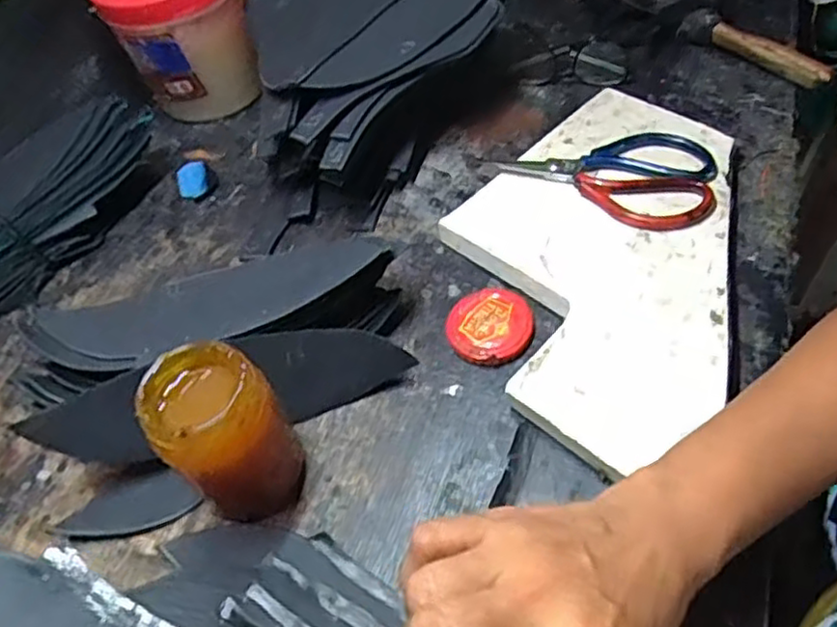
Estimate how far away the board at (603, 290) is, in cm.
50.6
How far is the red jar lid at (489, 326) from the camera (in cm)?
47.3
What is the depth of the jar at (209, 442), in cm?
37.5
